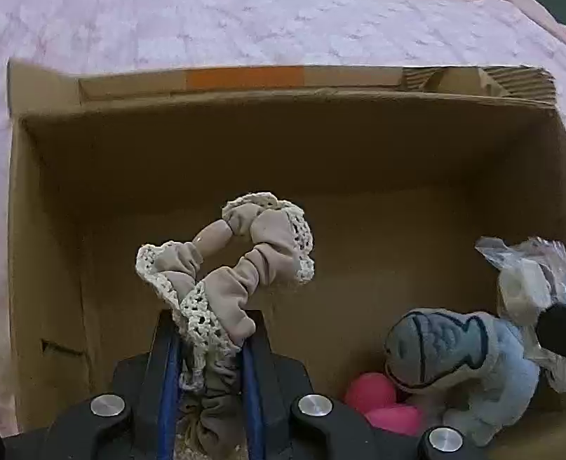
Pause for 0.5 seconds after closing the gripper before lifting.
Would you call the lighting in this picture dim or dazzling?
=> Dim
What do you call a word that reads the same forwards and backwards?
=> A palindrome
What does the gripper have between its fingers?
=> A beige fabric loop with lace trim
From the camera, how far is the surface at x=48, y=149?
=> 158 mm
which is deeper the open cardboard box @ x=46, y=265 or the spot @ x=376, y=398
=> The spot @ x=376, y=398
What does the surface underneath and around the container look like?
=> Pale pinkish patterned fabric
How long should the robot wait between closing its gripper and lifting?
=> 0.5 seconds
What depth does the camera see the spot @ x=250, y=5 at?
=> 670 mm
